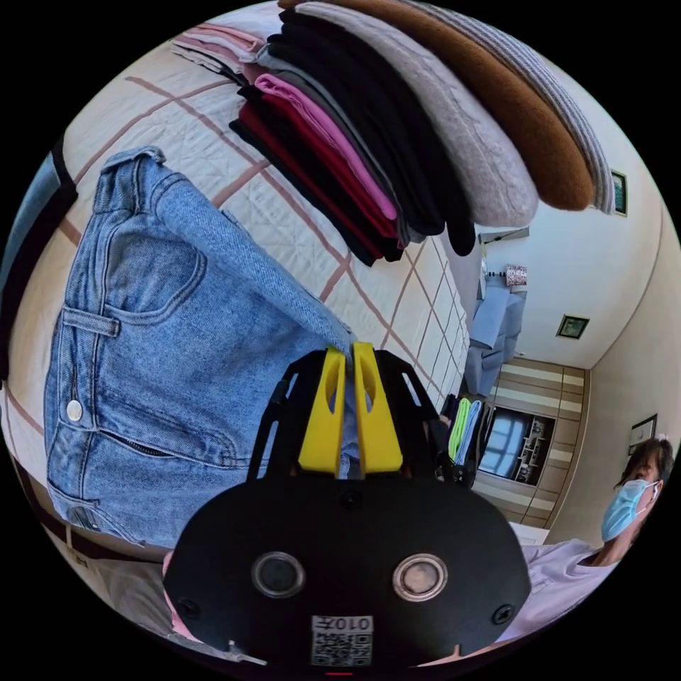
How far back from the lens is the spot at (430, 313) (metres)?
0.70 m.

Has the spot at (491, 324) got more than 4 m of space between it and the camera? Yes or no?
No.

Camera distance of the spot at (507, 457) (metres)?
3.15 m.

From the camera, how far is the spot at (518, 354) (metres)?
3.53 m.

Which of these is closer to the viewer: the spot at (299, 221) or the spot at (499, 344)?
The spot at (299, 221).

From the spot at (299, 221), how far is the spot at (491, 324) (metres)?
2.60 m.

Work out how far the spot at (518, 354) is from the spot at (472, 368). Report lengths in metres.
2.16 m.

